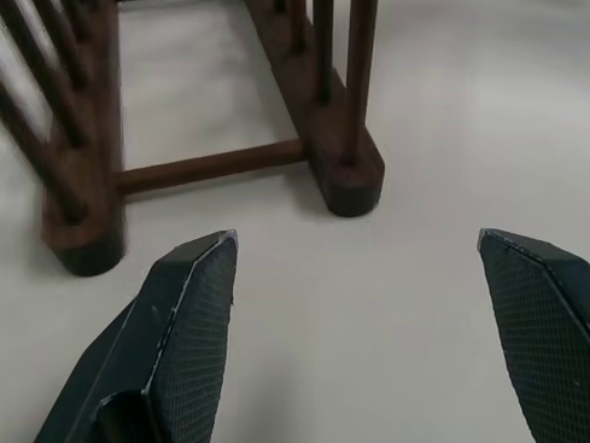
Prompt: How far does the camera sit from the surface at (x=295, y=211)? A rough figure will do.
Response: 207 millimeters.

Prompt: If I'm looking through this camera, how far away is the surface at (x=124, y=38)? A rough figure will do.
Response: 291 millimeters.

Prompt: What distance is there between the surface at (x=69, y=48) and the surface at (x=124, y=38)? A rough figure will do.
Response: 80 millimeters.

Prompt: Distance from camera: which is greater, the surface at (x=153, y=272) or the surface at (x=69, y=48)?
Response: The surface at (x=69, y=48).

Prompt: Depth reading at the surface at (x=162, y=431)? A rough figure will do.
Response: 63 millimeters.

